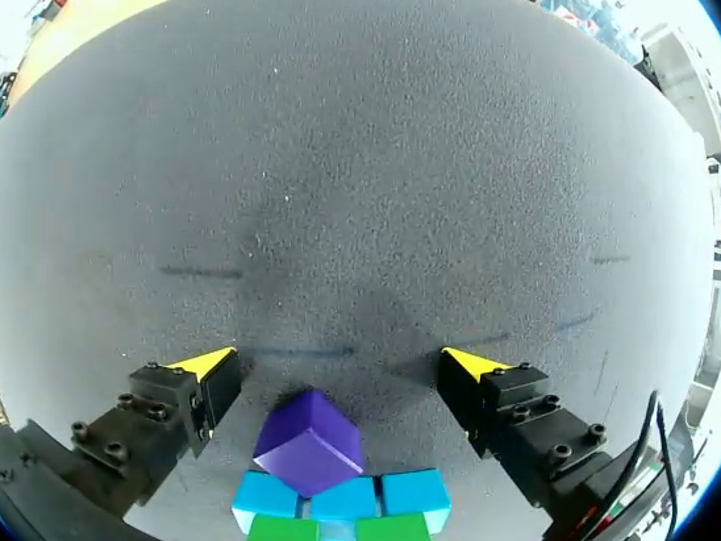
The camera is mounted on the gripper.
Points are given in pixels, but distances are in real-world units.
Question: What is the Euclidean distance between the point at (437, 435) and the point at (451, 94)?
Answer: 15.4 centimetres

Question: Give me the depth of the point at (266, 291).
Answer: 10.2 centimetres

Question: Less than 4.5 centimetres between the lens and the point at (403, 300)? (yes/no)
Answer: No

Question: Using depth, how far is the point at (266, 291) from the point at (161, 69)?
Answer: 13.3 centimetres

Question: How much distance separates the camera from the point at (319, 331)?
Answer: 10.4 centimetres

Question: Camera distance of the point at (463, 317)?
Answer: 10.7 centimetres

